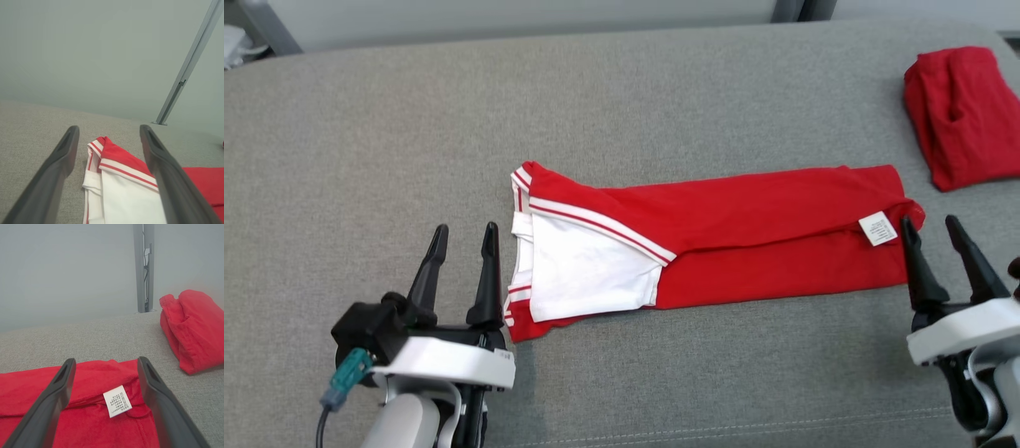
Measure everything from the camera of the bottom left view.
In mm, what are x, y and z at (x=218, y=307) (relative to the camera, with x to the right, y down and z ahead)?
(187, -49, 281)

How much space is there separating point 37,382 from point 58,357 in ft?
0.24

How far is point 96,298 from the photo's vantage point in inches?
27.49

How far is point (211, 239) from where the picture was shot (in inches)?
23.02

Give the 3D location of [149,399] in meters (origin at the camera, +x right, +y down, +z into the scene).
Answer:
(0.020, 0.035, 0.082)

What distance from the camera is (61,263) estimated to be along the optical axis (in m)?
0.63

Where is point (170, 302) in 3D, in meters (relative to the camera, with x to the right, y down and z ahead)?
(0.105, -0.060, 0.289)

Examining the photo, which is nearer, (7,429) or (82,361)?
(7,429)

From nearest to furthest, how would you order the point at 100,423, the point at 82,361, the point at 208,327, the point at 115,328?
the point at 100,423 < the point at 208,327 < the point at 82,361 < the point at 115,328

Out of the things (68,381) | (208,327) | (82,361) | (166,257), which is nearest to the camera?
(68,381)

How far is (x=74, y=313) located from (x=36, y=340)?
380 millimetres

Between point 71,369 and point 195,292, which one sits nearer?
point 71,369

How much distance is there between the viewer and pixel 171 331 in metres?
0.27

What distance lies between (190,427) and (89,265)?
0.67 meters

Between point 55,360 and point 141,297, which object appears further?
point 141,297

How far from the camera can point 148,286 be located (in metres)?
0.68

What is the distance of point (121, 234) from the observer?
586 millimetres

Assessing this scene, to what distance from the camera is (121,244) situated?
1.969ft

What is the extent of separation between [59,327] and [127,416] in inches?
12.59

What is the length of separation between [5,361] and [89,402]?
0.24 m

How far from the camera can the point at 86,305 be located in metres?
0.71

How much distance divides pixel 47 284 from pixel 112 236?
12.84 inches

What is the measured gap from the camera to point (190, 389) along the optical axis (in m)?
0.20
